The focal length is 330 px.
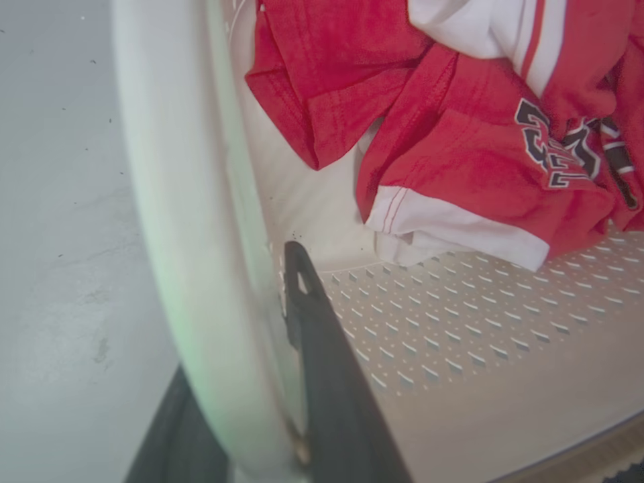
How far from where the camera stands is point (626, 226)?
0.221 meters

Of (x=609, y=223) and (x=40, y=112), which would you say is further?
(x=609, y=223)

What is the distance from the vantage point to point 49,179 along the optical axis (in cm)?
17.8

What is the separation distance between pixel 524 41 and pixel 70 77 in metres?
0.250

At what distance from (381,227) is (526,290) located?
3.73 inches

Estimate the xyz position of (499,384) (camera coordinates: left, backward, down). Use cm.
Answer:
(-7.9, -15.7, 6.3)

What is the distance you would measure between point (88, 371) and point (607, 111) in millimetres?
354

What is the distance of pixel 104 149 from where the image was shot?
0.597 feet

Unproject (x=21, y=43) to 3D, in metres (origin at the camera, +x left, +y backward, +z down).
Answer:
(0.172, -0.160, -0.115)

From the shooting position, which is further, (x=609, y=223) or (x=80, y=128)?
(x=609, y=223)

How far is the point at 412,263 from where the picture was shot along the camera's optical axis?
0.813 feet

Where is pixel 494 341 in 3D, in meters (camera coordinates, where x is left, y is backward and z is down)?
(-0.088, -0.182, 0.051)

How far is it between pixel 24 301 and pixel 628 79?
378mm

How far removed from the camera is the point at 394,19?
18.3cm

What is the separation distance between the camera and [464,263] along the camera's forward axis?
24.2cm

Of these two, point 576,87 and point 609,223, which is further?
point 609,223

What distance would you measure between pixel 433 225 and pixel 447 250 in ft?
0.096

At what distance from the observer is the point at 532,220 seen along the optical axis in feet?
0.683

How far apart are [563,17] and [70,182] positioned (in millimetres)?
281

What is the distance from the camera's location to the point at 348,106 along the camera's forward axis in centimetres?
20.4

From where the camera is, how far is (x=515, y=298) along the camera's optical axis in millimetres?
209
